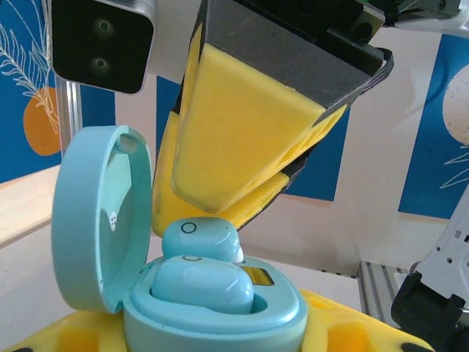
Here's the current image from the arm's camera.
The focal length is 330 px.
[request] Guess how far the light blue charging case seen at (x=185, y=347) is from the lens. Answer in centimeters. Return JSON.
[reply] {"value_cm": 5.4}
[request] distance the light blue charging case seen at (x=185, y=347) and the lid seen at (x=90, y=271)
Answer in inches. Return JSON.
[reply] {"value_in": 0.8}
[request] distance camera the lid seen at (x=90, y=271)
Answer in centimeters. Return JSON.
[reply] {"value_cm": 5.6}
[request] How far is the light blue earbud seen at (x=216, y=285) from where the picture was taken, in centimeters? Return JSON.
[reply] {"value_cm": 6.5}
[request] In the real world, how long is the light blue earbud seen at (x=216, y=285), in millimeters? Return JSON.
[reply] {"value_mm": 20}
